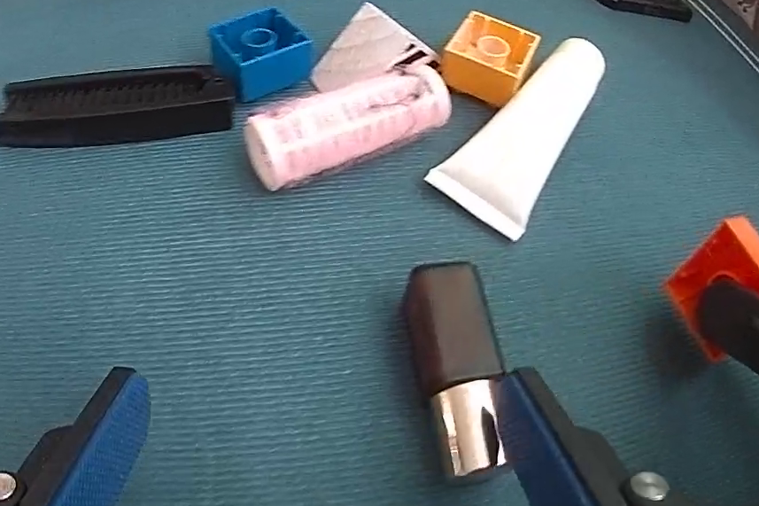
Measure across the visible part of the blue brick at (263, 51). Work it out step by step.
Actual size ≈ 3.8 cm
Edges: (217, 71), (306, 33)
Apparent size = √((306 - 217)² + (71 - 33)²) = 97 px
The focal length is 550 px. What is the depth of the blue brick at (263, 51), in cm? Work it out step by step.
Depth = focal length × actual size / apparent size = 550 × 3.8 / 97 = 21.5 cm
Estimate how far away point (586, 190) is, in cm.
18.9
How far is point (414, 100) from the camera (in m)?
0.18
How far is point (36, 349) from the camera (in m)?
0.15
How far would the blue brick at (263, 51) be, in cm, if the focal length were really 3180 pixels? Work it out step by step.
Depth = focal length × actual size / apparent size = 3180 × 3.8 / 97 = 124.6 cm
